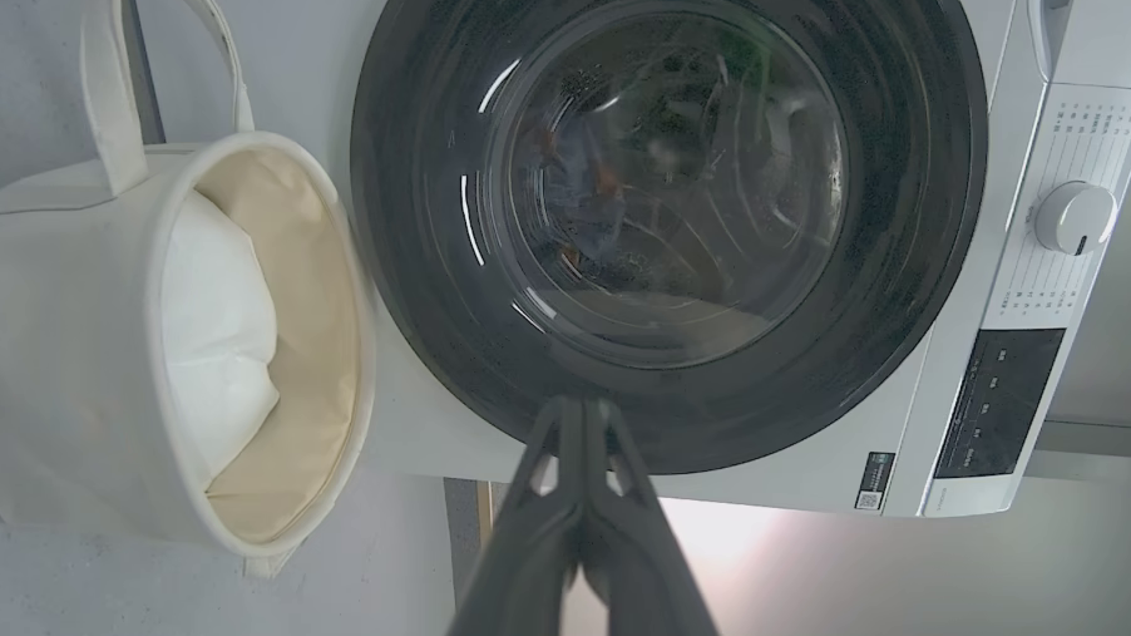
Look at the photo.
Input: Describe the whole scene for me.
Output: A white front-loading washing machine with a dark round door appears sideways in the view, with its control panel on the right. On the left is a white fabric basket with handles and a beige lining, holding something white. Part of a dark gripper shows at the bottom edge.
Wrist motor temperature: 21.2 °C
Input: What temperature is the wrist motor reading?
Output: 21.2 °C
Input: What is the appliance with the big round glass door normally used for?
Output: It is normally used for washing clothes and other laundry.
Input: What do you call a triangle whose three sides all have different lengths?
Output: It is called a scalene triangle.
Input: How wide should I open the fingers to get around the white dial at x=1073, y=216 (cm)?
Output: approximately 5.4 cm
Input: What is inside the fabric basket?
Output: A white item that looks like cloth is in the basket.
